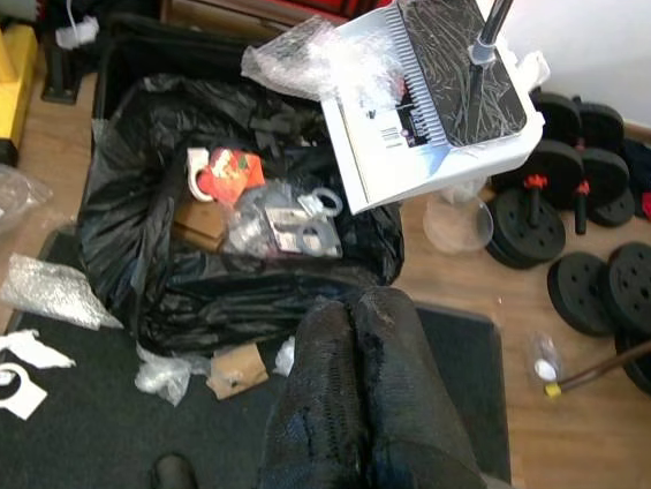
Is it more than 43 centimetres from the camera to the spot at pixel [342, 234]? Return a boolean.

True

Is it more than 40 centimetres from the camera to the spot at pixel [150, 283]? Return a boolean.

True

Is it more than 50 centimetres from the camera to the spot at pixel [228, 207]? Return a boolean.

True

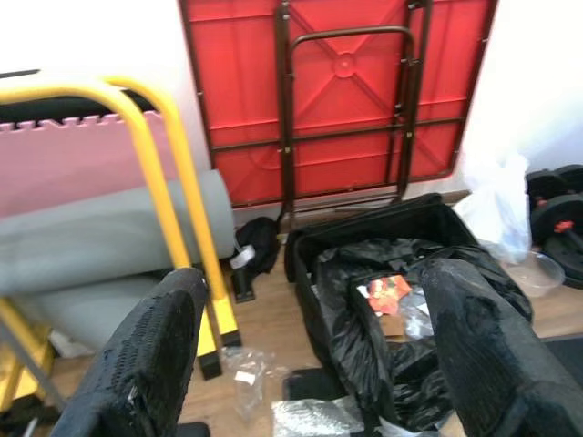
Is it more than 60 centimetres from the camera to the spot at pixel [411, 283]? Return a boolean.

True

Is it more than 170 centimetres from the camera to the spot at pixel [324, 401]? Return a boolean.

False

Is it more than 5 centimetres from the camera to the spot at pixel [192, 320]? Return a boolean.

True

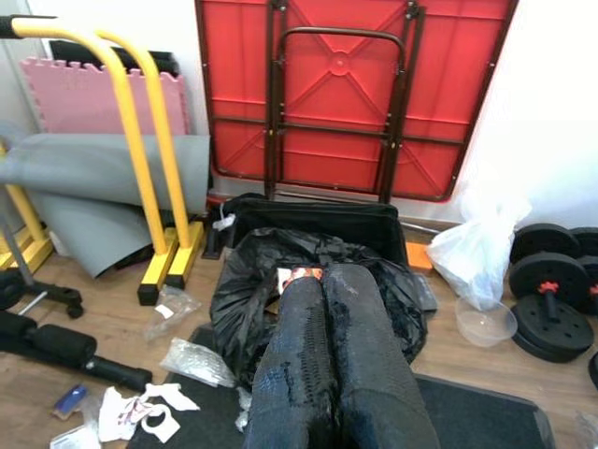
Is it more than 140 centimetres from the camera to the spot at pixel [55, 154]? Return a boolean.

False

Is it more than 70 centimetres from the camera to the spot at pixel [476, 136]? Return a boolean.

True

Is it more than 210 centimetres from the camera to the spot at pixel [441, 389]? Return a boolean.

False

